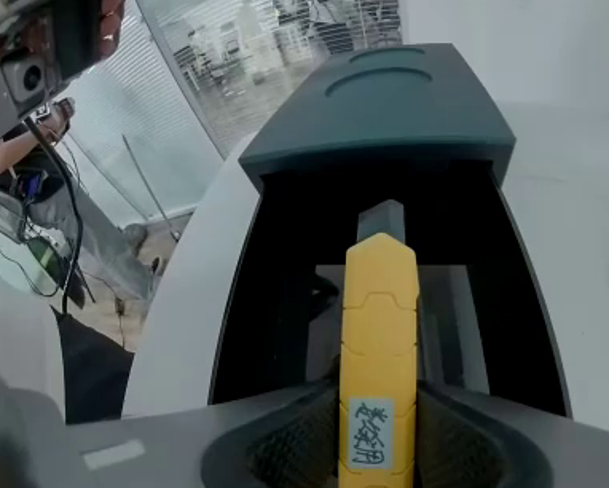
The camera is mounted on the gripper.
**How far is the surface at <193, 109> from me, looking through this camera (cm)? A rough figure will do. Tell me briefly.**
Looks like 144 centimeters.

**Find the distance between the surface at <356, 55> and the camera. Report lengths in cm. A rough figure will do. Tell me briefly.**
About 22 centimeters.

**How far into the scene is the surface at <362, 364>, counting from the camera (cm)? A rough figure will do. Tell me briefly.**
8 centimeters.

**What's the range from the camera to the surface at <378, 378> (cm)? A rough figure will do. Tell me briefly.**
8 centimeters from the camera.

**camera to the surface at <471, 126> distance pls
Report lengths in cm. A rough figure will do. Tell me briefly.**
Depth: 10 centimeters.

